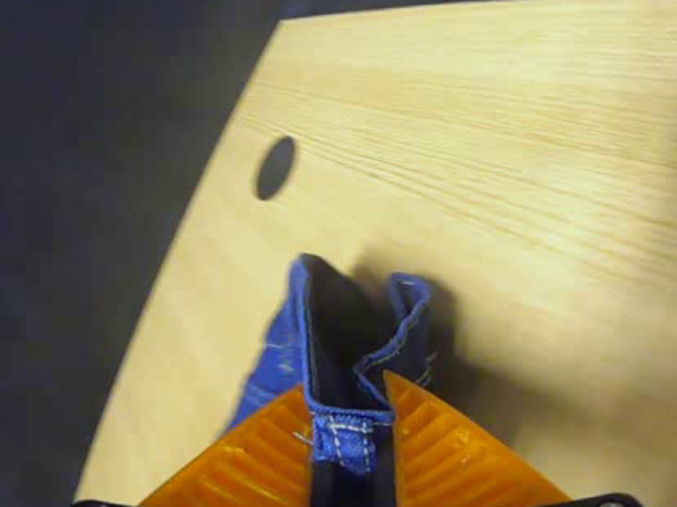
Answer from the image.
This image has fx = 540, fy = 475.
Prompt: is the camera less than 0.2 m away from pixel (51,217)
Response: No.

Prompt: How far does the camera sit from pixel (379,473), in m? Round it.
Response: Approximately 0.09 m.

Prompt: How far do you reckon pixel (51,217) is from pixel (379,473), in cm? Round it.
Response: Approximately 45 cm.

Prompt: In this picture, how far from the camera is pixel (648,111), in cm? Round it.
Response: Approximately 16 cm.

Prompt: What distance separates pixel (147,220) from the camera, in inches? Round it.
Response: Approximately 20 in.

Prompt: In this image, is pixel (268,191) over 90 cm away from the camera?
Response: No.

